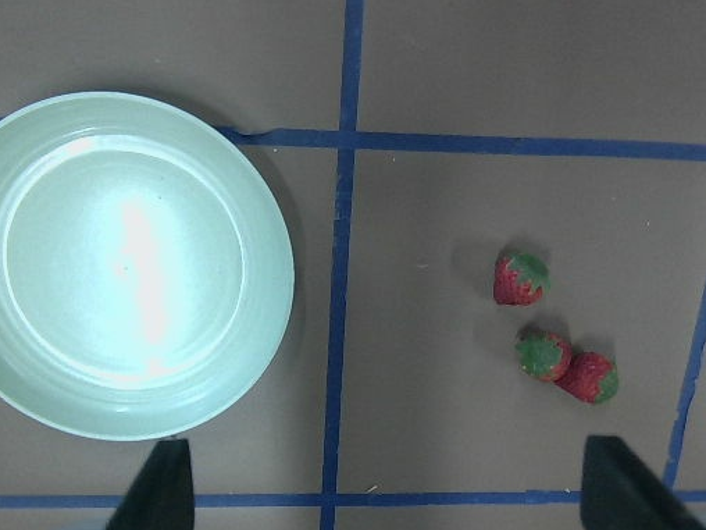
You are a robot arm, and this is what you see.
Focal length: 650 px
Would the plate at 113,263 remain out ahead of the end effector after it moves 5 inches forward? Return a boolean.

true

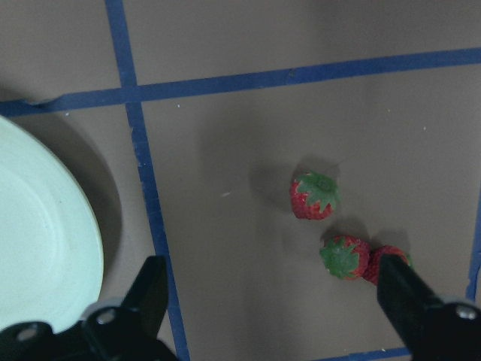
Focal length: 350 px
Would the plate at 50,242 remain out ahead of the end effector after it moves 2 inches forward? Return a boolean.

true

